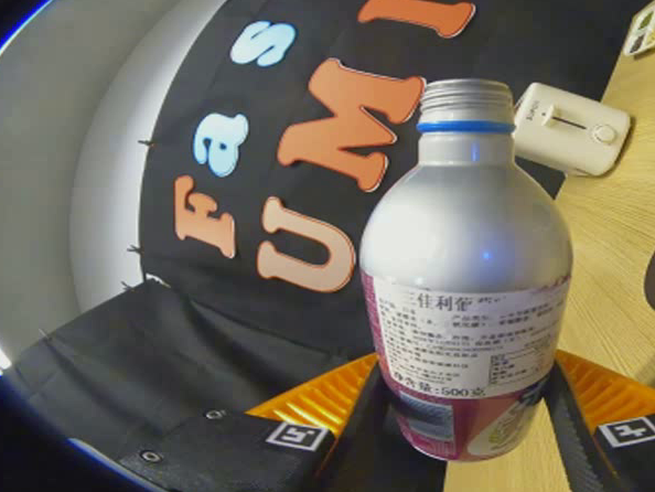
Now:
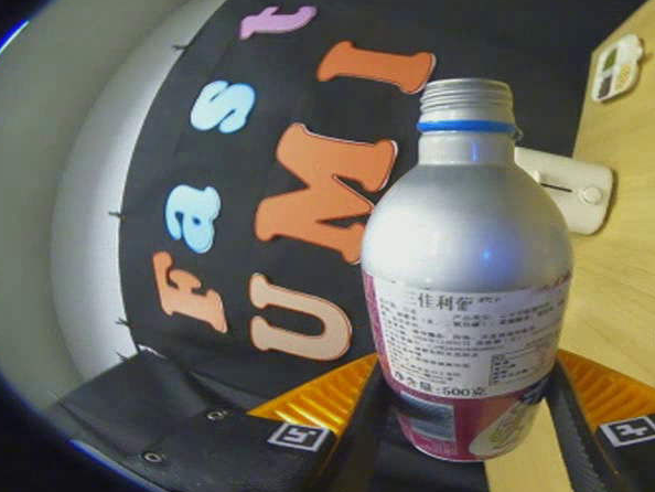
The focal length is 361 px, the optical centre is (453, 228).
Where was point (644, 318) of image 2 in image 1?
[635, 258]
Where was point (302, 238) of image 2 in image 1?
[322, 164]
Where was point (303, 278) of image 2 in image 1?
[317, 203]
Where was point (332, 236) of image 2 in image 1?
[350, 163]
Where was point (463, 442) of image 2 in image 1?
on the gripper
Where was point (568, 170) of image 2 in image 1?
[586, 109]
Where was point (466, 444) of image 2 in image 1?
on the gripper
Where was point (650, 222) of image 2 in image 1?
out of view
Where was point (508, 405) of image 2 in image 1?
on the gripper
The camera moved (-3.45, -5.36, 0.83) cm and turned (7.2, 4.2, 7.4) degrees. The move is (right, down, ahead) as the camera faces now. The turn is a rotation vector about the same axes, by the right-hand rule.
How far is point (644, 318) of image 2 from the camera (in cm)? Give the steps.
In image 1: (635, 258)
Lens distortion: too large to triangulate
Depth ≈ 33.9 cm
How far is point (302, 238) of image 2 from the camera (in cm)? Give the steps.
In image 1: (322, 164)
Lens distortion: too large to triangulate
Depth ≈ 87.9 cm
